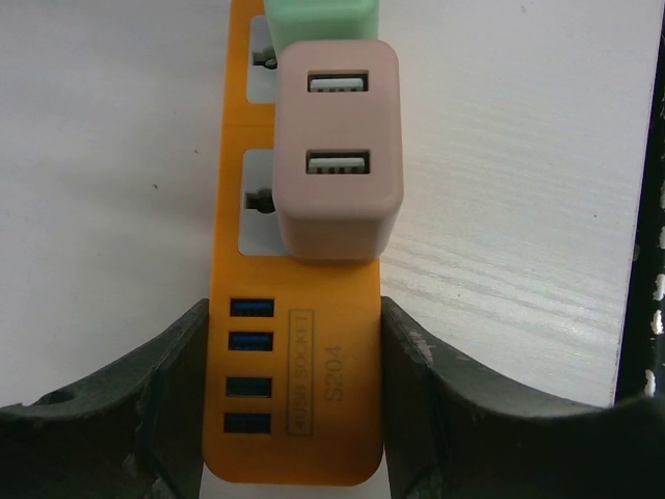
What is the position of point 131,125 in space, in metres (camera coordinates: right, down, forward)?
(-0.081, -0.050, 0.175)

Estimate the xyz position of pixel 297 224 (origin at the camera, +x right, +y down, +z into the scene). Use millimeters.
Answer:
(-7, -5, 90)

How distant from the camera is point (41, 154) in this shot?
0.17 meters

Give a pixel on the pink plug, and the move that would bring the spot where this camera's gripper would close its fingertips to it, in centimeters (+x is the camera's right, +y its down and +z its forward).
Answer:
(336, 146), offset (1.3, -3.9, -6.0)

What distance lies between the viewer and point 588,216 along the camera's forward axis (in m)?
0.16

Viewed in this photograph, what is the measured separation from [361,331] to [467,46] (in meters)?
0.13

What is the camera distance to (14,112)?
0.18 meters

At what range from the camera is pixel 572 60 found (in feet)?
0.59

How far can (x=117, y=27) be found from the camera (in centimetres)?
18.6

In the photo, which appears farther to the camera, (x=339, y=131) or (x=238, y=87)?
(x=238, y=87)

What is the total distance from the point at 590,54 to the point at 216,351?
178 millimetres

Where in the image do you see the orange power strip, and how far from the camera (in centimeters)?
(295, 406), 11.9 centimeters

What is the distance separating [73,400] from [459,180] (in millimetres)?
142

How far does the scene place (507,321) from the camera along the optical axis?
15.5 cm

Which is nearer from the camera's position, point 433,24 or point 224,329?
point 224,329

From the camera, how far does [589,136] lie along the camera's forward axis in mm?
172

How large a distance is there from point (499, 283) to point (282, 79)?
10.5 cm

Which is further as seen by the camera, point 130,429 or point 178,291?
point 178,291

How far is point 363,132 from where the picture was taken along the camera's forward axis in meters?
0.09

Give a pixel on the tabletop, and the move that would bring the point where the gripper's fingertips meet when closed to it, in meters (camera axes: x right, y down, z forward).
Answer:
(11, 156), offset (-0.118, -0.057, 0.023)
